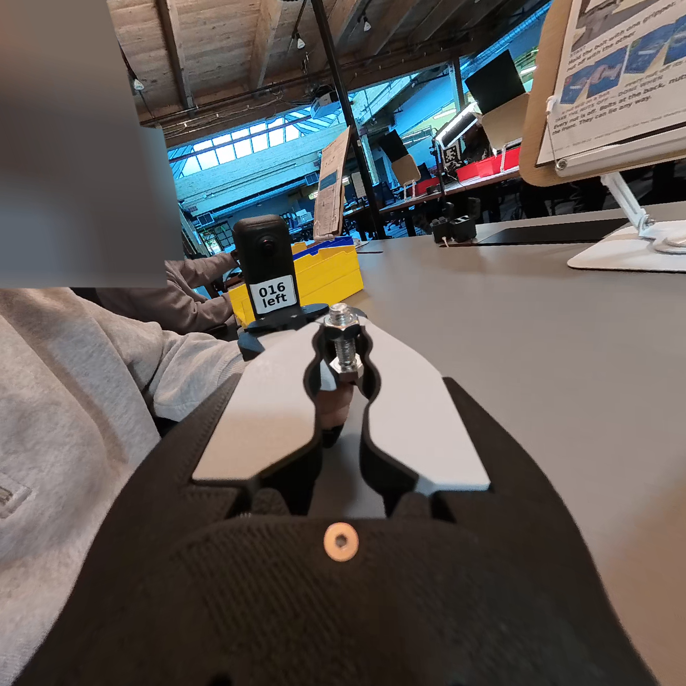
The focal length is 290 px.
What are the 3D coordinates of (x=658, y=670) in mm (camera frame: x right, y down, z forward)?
(121, 126, 111)

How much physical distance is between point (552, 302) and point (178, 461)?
16.66 inches

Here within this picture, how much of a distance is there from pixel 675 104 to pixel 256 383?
0.447 meters

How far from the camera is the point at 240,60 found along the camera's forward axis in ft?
14.898

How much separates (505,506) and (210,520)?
0.198 ft

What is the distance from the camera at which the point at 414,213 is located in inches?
109.61

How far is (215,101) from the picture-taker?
486.8cm

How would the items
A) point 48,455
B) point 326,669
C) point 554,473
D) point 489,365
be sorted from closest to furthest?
1. point 326,669
2. point 554,473
3. point 48,455
4. point 489,365

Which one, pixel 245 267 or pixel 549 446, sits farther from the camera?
pixel 245 267

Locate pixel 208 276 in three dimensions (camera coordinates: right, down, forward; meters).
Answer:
(-0.632, -0.312, 1.349)

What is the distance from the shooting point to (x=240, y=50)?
4.334 meters

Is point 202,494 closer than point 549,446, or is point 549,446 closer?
point 202,494

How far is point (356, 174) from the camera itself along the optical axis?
3.854 metres

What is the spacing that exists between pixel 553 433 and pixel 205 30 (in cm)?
572.2

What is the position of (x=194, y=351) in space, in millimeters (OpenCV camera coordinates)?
(-200, 11, 388)

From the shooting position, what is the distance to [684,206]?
458 mm

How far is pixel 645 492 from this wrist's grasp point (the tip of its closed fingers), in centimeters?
19.1

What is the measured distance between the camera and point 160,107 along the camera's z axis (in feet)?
15.318

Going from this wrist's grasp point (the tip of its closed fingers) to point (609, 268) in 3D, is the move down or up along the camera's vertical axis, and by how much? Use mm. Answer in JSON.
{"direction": "up", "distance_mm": 89}

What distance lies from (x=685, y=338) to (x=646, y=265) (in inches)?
6.30

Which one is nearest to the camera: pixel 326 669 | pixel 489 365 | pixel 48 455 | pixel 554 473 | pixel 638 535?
pixel 326 669

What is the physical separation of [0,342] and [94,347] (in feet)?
0.230

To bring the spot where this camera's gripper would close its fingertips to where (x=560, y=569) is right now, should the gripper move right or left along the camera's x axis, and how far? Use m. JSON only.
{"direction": "right", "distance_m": 0.039}

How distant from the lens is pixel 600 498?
164 millimetres

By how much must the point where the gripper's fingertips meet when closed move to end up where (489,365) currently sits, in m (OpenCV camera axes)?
(0.152, 0.031, 0.152)

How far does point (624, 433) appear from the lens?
0.191 metres

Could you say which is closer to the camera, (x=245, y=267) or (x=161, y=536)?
(x=161, y=536)
